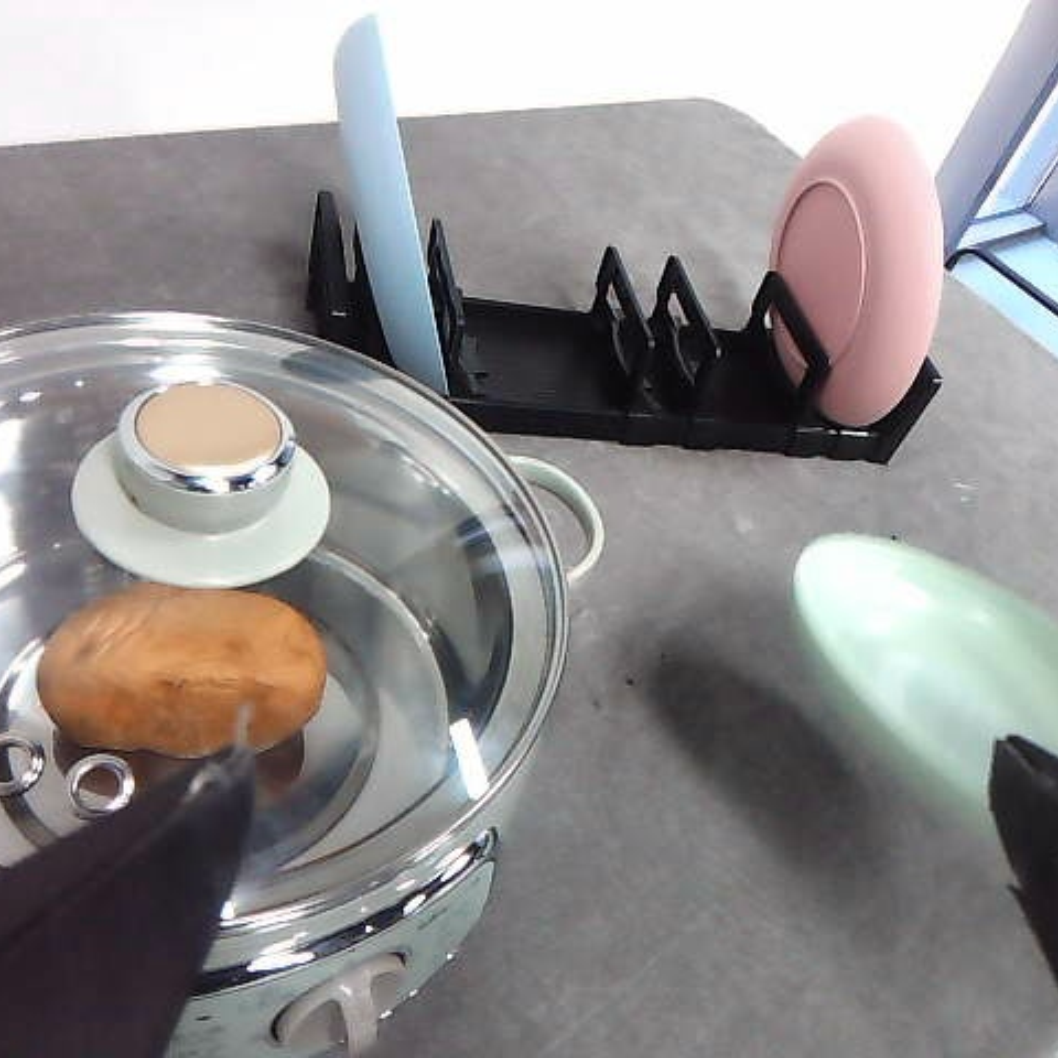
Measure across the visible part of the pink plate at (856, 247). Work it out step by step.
Physical size ~ 19.2 cm
Opposite edges: (857, 120), (857, 424)
Size in the image = 424 - 120 = 304 px
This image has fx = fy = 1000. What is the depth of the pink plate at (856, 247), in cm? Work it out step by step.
Depth = focal length * physical size / size in the image = 1000 * 19.2 / 304 = 63.2 cm
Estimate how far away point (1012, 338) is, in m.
0.959
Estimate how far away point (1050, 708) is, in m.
0.459
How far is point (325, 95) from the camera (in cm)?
81.0
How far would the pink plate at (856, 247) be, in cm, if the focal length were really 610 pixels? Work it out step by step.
Depth = focal length * physical size / size in the image = 610 * 19.2 / 304 = 38.5 cm
